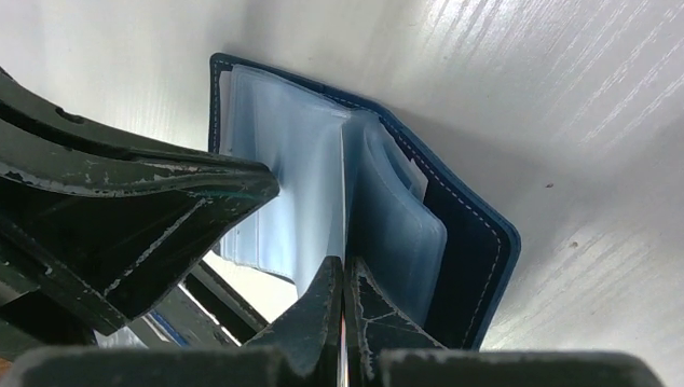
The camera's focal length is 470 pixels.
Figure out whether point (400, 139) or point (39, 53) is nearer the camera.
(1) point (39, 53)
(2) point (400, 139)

2

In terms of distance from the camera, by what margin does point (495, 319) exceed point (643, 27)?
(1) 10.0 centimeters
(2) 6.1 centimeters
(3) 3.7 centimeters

2

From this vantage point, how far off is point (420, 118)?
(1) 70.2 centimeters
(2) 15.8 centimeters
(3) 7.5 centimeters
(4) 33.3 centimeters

2

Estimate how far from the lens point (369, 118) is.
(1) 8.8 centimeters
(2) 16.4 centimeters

2

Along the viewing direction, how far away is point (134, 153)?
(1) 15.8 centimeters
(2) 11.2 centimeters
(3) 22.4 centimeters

1

